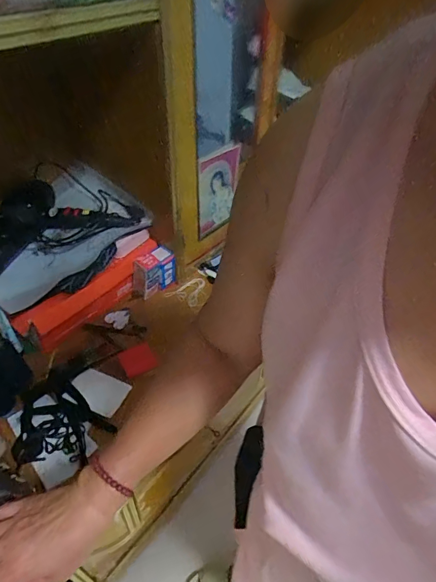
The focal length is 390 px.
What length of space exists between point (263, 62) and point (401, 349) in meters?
0.717

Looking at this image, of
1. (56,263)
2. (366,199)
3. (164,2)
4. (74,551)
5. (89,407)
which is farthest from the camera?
(56,263)

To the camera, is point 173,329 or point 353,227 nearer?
point 353,227

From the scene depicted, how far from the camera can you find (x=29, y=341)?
72.3 centimetres

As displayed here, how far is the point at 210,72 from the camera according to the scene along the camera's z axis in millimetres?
665

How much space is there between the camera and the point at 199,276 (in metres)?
0.956

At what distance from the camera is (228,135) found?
79.0 centimetres

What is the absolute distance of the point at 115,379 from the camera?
72.3 cm

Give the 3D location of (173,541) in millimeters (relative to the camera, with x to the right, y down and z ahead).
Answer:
(-130, 727, 1132)

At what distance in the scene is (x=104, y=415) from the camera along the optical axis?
2.213ft

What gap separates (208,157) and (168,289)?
0.985ft

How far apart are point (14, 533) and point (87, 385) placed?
1.190 ft

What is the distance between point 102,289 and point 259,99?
0.503 m

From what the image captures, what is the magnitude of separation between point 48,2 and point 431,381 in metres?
0.514

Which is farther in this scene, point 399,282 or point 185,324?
point 185,324

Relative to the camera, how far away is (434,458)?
0.198 metres

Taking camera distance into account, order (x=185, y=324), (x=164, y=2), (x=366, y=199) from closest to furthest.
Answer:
1. (x=366, y=199)
2. (x=164, y=2)
3. (x=185, y=324)

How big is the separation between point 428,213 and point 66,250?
2.331ft

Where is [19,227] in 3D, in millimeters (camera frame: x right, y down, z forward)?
(-384, -124, 756)

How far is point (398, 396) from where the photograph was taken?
0.671ft

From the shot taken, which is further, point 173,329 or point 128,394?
point 173,329

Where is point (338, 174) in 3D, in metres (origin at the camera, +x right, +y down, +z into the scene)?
(0.061, -0.059, 0.198)

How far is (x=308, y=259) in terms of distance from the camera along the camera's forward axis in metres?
0.219
